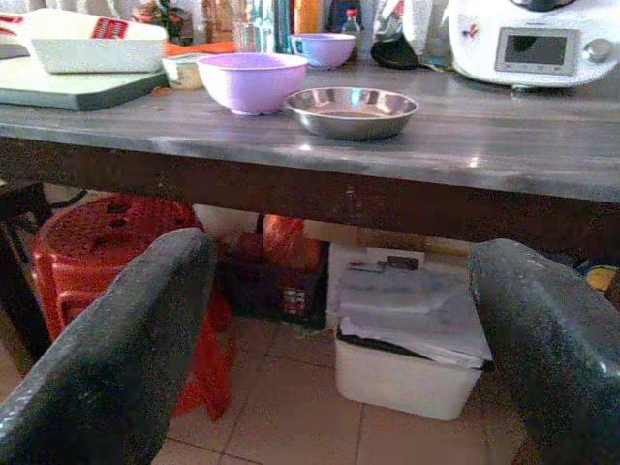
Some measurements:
**Tell me how far into the scene point (343, 418) sits, measured from the camera. No need to be exact.**
approximately 36 inches

**What is the distance between the camera and point (238, 194)? No need to be exact.**
approximately 18 inches

**As seen in the photo, which lies farther from the camera: point (333, 40) or point (422, 261)?**
point (422, 261)

**Point (157, 75) — depth? No need to be exact.**
approximately 25 inches

**Depth estimate for point (217, 441), please. No need to be exact.**
approximately 35 inches

**How far is point (238, 194) from point (143, 49)? No need to be exact.**
approximately 14 inches

